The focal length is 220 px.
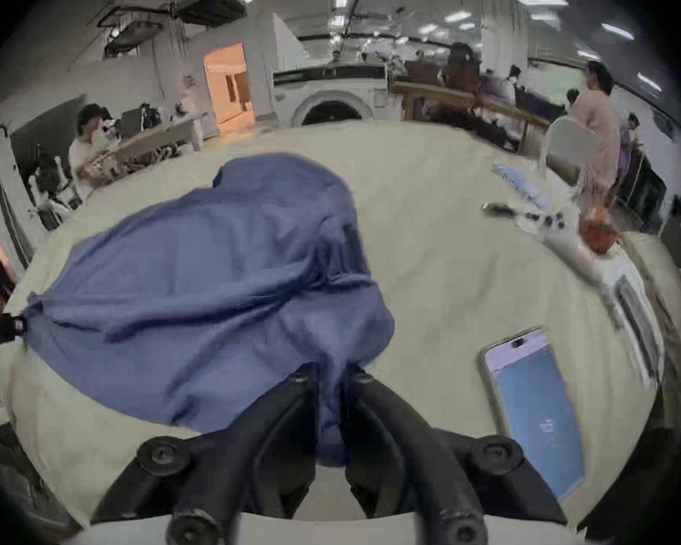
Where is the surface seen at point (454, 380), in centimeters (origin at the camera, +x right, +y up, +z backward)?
(7.8, -7.2, -12.6)

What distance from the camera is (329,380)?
10.3 centimetres

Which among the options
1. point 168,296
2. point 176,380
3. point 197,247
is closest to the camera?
point 176,380

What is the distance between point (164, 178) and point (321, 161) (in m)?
0.513

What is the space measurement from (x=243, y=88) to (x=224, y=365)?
672.1 centimetres

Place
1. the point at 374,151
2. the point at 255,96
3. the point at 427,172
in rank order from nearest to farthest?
1. the point at 427,172
2. the point at 374,151
3. the point at 255,96

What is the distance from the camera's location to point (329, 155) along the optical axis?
0.423 meters

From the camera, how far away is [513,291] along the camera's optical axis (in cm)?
16.9

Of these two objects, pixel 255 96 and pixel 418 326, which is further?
pixel 255 96

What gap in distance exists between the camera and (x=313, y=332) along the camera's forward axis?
0.410ft

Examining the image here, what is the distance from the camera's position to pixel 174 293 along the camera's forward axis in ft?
0.487

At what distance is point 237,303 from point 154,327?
77 mm

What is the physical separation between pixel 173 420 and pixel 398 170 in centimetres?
42.4

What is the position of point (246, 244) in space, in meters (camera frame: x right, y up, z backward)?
(-0.083, 0.025, -0.185)

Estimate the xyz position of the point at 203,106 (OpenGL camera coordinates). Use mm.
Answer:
(-3466, 4310, -3902)

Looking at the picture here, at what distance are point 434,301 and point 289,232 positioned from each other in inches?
5.37

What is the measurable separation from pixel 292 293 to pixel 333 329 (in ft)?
0.142

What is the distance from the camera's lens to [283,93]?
2.796 ft

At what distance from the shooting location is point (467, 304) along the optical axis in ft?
0.541

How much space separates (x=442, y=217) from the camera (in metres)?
0.248

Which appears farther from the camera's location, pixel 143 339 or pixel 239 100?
pixel 239 100

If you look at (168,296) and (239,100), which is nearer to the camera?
(168,296)

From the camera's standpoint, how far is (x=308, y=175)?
10.88 inches
